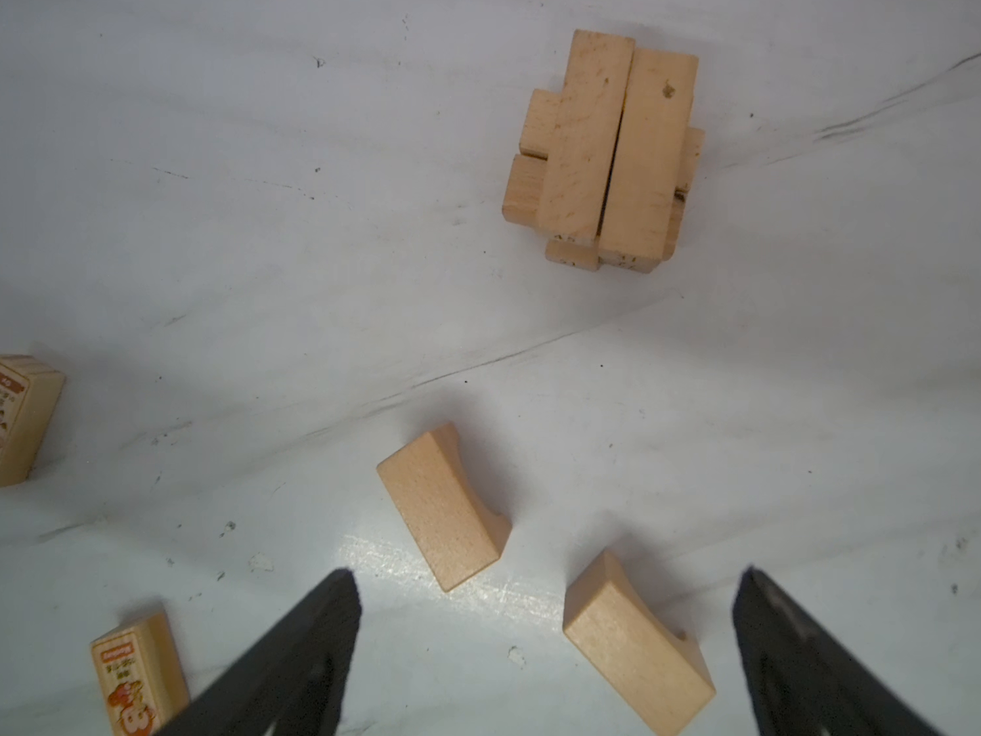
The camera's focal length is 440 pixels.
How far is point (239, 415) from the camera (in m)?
0.23
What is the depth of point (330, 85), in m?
0.23
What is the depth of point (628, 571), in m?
0.21
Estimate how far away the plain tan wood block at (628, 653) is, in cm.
17.7
